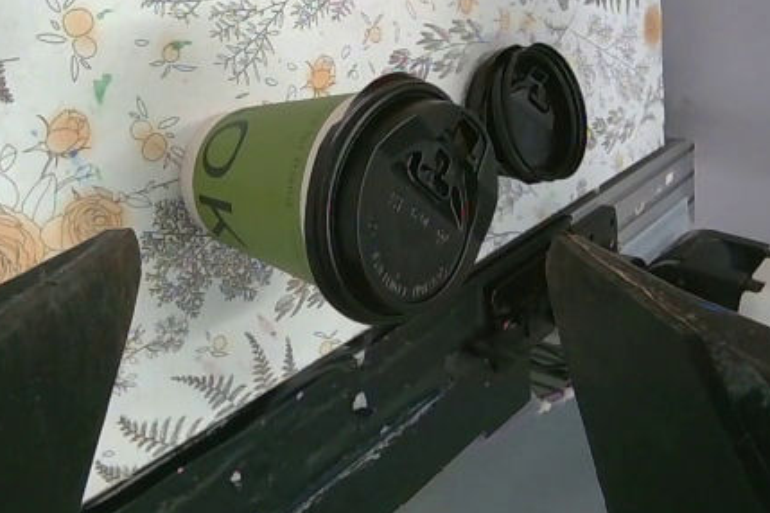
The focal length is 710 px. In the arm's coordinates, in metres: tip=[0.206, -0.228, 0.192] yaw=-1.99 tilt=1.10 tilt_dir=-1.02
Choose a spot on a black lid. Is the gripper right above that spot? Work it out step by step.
Black lid: pixel (406, 167)
Where the gripper would land: (12, 194)
Error right in the image ≈ 0.086 m
Error up in the image ≈ 0.012 m
Image right, in the arm's axes = (cos(yaw), sin(yaw)) = (cos(-1.99), sin(-1.99)) = (-0.407, -0.913)
Image up, in the arm's axes = (-sin(yaw), cos(yaw)) = (0.913, -0.407)
Move = error right × image right + error up × image up = 0.086 × (-0.407, -0.913) + 0.012 × (0.913, -0.407) = (-0.024, -0.083) m
New position = tip + move = (0.206, -0.228) + (-0.024, -0.083) = (0.182, -0.311) m
Length of the move = √((-0.024)² + (-0.083)²) = 0.086 m
Lined up (within 0.02 m)? 0.086 ≥ 0.02, so no
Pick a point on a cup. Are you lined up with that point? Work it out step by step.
Cup: pixel (361, 192)
Where the gripper would land: (12, 194)
Error right in the image ≈ 0.063 m
Error up in the image ≈ 0.004 m
Image right, in the arm's axes = (cos(yaw), sin(yaw)) = (cos(-1.99), sin(-1.99)) = (-0.407, -0.913)
Image up, in the arm's axes = (-sin(yaw), cos(yaw)) = (0.913, -0.407)
Move = error right × image right + error up × image up = 0.063 × (-0.407, -0.913) + 0.004 × (0.913, -0.407) = (-0.022, -0.059) m
New position = tip + move = (0.206, -0.228) + (-0.022, -0.059) = (0.184, -0.287) m
Length of the move = √((-0.022)² + (-0.059)²) = 0.063 m
Lined up (within 0.02 m)? 0.063 ≥ 0.02, so no
